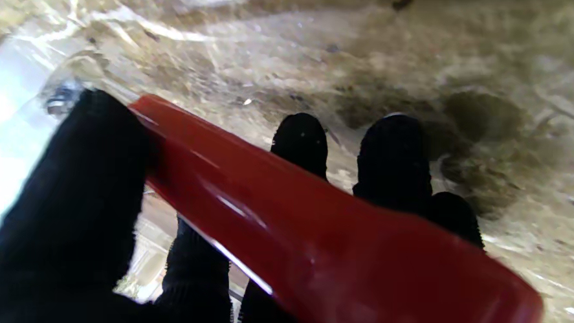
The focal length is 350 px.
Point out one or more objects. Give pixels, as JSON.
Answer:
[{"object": "red handle", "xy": [329, 252]}]

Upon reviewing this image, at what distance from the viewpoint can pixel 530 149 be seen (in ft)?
0.306

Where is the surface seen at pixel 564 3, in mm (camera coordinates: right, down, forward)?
(49, -28, 67)

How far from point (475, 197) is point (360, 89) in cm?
5.1

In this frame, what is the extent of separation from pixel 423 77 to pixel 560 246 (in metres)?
0.073

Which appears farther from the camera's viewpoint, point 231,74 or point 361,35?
point 231,74

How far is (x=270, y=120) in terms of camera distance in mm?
142

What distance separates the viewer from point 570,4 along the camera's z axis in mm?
66

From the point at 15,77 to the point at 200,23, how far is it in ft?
0.916

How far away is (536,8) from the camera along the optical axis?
0.227ft

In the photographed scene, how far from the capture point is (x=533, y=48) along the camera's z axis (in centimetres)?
7.5

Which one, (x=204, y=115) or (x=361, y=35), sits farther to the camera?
(x=204, y=115)

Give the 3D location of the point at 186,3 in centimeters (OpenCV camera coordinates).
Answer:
(-3.3, -5.2, 11.4)

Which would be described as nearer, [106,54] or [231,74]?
[231,74]

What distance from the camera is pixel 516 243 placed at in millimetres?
124

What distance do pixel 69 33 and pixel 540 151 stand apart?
20.4 cm

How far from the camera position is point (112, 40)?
0.519 ft

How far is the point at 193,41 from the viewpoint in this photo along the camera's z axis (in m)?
0.128
